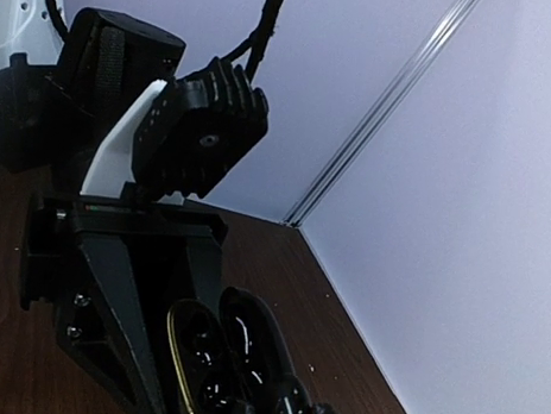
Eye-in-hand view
please estimate depth for the spot at pixel (504, 311)
I need it in cm.
Roughly 57.5 cm
If you stretched a string from the spot at pixel (536, 220) straight to the spot at pixel (301, 353), how long would it be? I need it in cm.
Roughly 44.1 cm
is the spot at pixel (536, 220) behind the spot at pixel (190, 219) depth-wise
Reply YES or NO.
YES
From where this photo was taken, how far away is the spot at pixel (546, 155)? I need it in cm.
Roughly 57.2 cm
Is the spot at pixel (301, 353) nearer to the point the photo was taken from than the spot at pixel (19, 211)? Reply YES or NO.
NO
